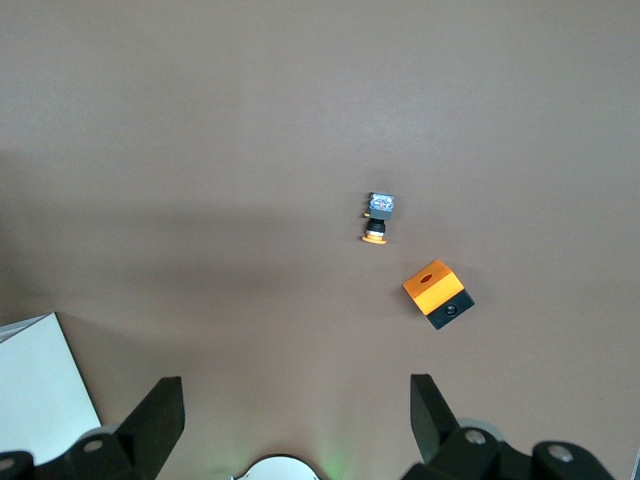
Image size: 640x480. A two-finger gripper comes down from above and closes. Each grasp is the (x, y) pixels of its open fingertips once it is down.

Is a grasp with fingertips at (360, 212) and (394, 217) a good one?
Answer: Yes

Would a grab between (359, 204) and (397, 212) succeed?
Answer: Yes

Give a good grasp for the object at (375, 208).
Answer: [[360, 214], [393, 219]]

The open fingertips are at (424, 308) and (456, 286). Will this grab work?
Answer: No

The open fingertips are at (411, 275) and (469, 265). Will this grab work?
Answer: No

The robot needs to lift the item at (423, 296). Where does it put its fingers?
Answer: [[415, 312], [462, 277]]

